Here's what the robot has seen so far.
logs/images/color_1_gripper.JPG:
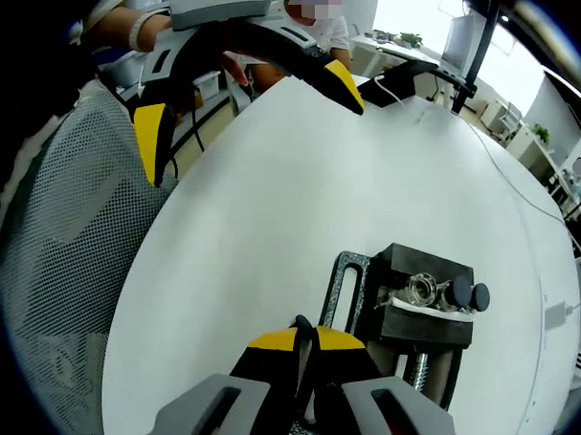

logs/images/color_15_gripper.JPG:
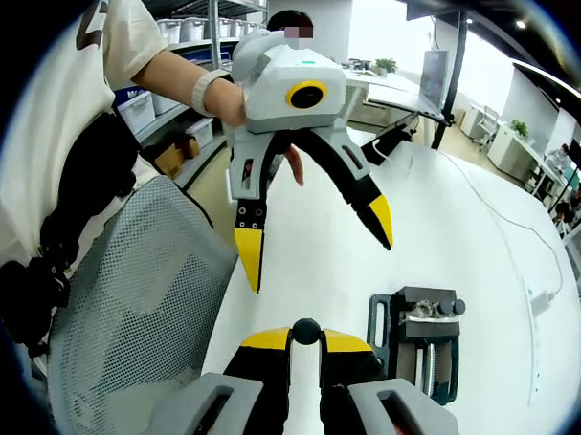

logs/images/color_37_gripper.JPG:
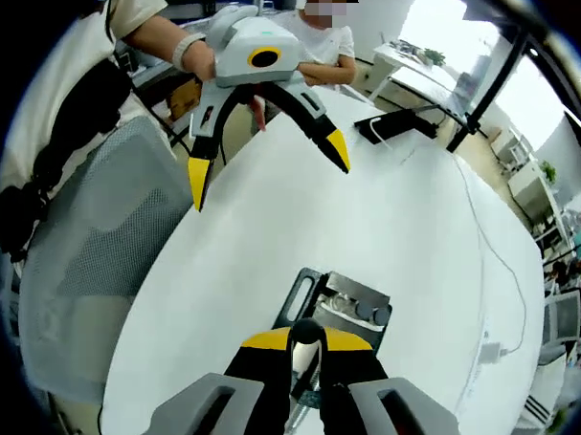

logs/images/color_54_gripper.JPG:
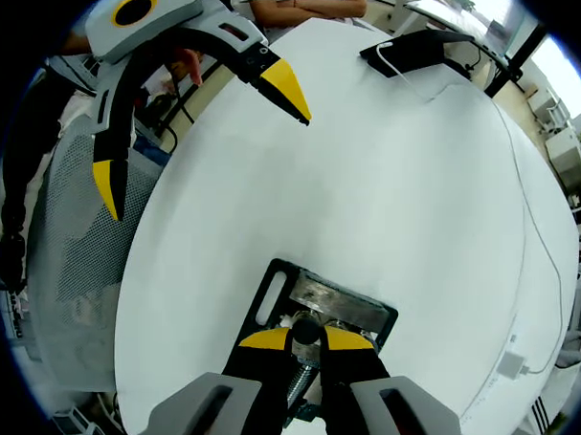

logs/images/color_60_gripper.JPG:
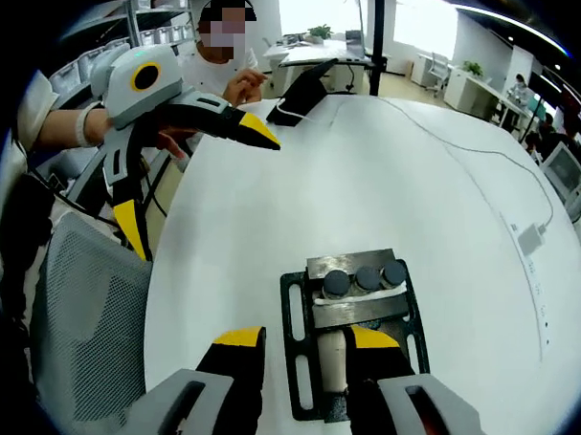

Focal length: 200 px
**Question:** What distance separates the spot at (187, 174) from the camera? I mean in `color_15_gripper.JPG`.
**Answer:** The depth of the spot at (187, 174) is 1.477 meters.

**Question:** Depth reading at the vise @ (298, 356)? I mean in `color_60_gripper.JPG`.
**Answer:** From the look of it, the vise @ (298, 356) is 0.153 meters from the camera.

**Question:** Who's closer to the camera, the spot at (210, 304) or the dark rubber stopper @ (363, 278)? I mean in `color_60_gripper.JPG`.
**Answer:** Comparing the spot at (210, 304) and the dark rubber stopper @ (363, 278), the smaller distance from the camera belongs to the dark rubber stopper @ (363, 278).

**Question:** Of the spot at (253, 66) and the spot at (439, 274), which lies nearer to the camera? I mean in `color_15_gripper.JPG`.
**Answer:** Comparing the spot at (253, 66) with the spot at (439, 274), the nearer to the camera is the spot at (253, 66).

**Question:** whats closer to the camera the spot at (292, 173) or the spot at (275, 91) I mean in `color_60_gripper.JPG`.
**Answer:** From the camera's viewpoint, the closer of the spot at (292, 173) and the spot at (275, 91) is the spot at (292, 173).

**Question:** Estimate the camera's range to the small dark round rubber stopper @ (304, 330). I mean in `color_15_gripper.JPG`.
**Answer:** The camera's distance to the small dark round rubber stopper @ (304, 330) comes out to 0.109 meters.

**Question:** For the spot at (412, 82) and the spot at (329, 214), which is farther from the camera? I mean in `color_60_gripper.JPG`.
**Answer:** Looking at the spot at (412, 82) and the spot at (329, 214), the one further back is the spot at (412, 82).

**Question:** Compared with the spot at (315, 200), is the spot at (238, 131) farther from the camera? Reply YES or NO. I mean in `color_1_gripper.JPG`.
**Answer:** YES

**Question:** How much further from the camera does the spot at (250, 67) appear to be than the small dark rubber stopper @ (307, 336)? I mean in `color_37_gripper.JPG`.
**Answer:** The depth offset of the spot at (250, 67) relative to the small dark rubber stopper @ (307, 336) is 0.034 meters.

